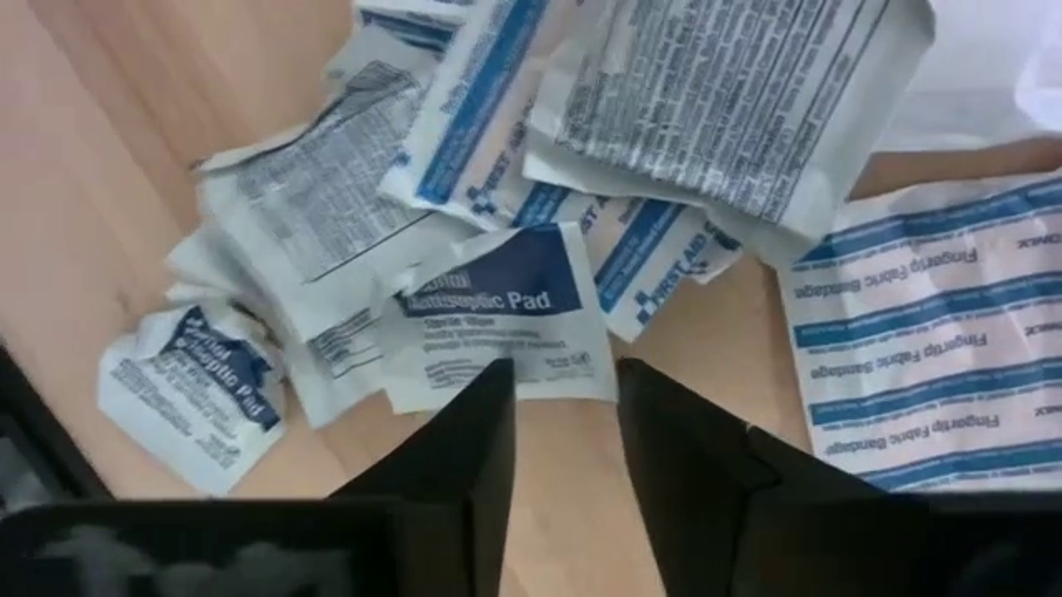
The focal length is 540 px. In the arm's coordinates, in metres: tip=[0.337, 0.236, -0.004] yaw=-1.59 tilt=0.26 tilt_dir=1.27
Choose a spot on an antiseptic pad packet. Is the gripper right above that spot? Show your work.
Antiseptic pad packet: pixel (496, 324)
Spot straight below the gripper: (581, 389)
Offset right in the picture ≈ -0.014 m
Offset up in the picture ≈ 0.016 m
Picture right, in the arm's axes = (cos(yaw), sin(yaw)) = (cos(-1.59), sin(-1.59)) = (-0.019, -1.000)
Picture up, in the arm's axes = (-sin(yaw), cos(yaw)) = (1.000, -0.019)
Move = offset right · picture right + offset up · picture up = -0.014 · (-0.019, -1.000) + 0.016 · (1.000, -0.019) = (0.016, 0.014) m
Target = tip + move = (0.337, 0.236) + (0.016, 0.014) = (0.353, 0.250) m
Distance to move = √(0.016² + 0.014²) = 0.021 m
Lined up (within 0.02 m)? 0.021 ≥ 0.02, so no
